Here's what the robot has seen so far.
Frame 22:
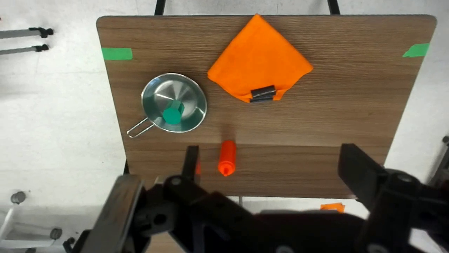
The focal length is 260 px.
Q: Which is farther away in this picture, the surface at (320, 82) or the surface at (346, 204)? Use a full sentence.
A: Of the two, the surface at (320, 82) and the surface at (346, 204), the farther is the surface at (346, 204).
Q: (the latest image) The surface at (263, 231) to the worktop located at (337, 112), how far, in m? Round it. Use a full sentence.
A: The vector from the surface at (263, 231) to the worktop located at (337, 112) has a length of 0.52 m.
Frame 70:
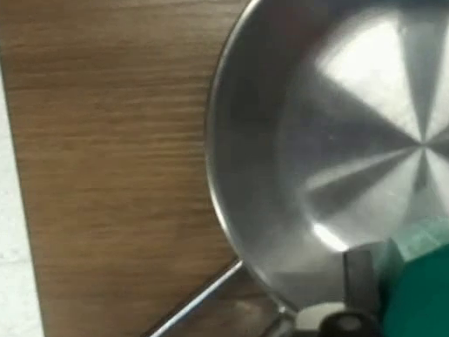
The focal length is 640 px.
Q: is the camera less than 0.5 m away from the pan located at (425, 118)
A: yes
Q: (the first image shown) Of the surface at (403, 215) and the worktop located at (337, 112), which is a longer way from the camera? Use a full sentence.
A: Ranking the surface at (403, 215) and the worktop located at (337, 112) by depth, the farther comes out as the worktop located at (337, 112).
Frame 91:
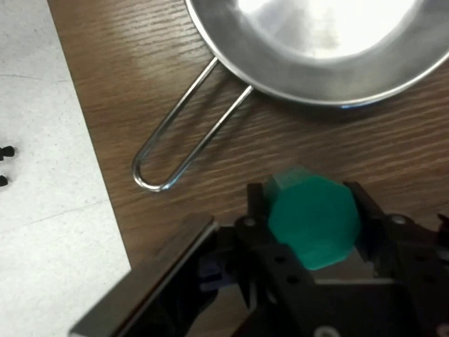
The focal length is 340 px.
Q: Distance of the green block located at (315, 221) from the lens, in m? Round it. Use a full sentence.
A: The distance between the lens and the green block located at (315, 221) is 0.13 m.
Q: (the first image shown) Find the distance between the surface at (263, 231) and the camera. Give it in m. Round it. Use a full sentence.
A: In camera coordinates, the surface at (263, 231) has a depth of 0.08 m.
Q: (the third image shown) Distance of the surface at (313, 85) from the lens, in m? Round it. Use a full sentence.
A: From where the picture was taken, the surface at (313, 85) is about 0.16 m away.
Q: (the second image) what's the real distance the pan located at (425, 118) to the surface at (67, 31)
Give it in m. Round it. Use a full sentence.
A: The actual distance between the pan located at (425, 118) and the surface at (67, 31) is close to 0.12 m.
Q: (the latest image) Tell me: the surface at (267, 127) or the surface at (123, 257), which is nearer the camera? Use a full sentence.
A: Looking at the surface at (267, 127) and the surface at (123, 257), what sits nearer the lens is the surface at (267, 127).
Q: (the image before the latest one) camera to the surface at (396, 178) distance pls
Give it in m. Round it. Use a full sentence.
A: The camera depth at the surface at (396, 178) is 0.21 m.
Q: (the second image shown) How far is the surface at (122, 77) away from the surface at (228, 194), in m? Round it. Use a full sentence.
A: The actual distance between the surface at (122, 77) and the surface at (228, 194) is close to 0.06 m.
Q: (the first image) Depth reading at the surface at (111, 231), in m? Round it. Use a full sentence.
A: Judging by eye, the surface at (111, 231) is 0.08 m from the camera.
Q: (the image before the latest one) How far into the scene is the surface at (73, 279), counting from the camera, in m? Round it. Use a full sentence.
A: The distance between the lens and the surface at (73, 279) is 0.24 m.
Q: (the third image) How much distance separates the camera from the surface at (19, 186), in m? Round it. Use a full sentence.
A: The surface at (19, 186) is at a depth of 0.93 m.
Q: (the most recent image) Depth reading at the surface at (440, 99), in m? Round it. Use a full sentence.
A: The depth of the surface at (440, 99) is 0.17 m.
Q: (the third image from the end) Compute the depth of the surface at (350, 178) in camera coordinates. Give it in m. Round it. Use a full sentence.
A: Along the camera's viewing axis, the surface at (350, 178) is 0.15 m out.
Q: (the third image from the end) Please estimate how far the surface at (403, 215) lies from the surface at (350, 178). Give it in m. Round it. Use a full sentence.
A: The surface at (403, 215) and the surface at (350, 178) sit about 0.06 m from each other.
